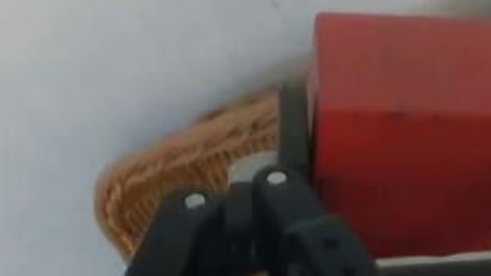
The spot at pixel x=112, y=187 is 2.5 in above the work surface.
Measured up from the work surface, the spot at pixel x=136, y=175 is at 2.5 in.
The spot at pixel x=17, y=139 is 0.0 in above the work surface.
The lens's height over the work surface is 16.2 in.
